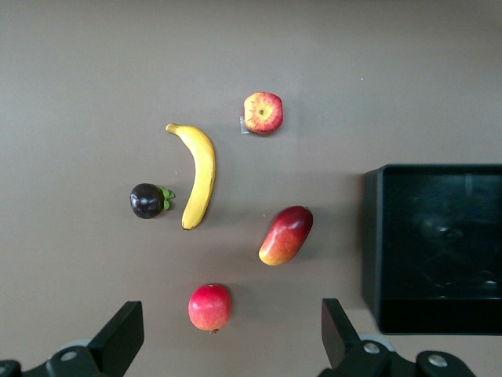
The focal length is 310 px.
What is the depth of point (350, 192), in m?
0.556
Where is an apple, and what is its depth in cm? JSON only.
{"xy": [262, 105], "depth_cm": 48.1}
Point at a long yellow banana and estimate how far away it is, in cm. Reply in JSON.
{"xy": [198, 141], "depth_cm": 52.1}
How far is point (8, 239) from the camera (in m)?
0.580
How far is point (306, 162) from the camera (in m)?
0.551
